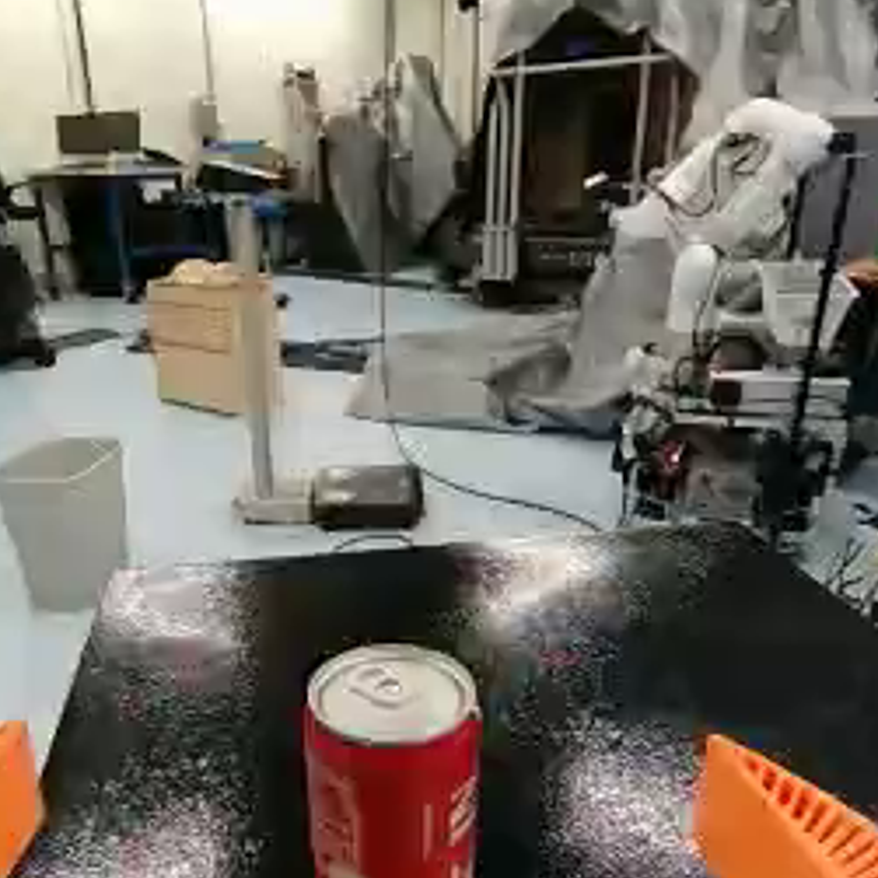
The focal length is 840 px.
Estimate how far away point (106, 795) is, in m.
0.398
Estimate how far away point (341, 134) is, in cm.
710.2
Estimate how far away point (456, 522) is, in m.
2.688
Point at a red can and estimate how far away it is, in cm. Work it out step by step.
Position in the image: (393, 732)
Edges: (309, 809), (473, 809)
Span in pixels = 473 - 309 = 164 px
Physical span ≈ 5.5 cm
Depth = focal length × physical span / span in pixels = 840 × 5.5 / 164 = 28.2 cm
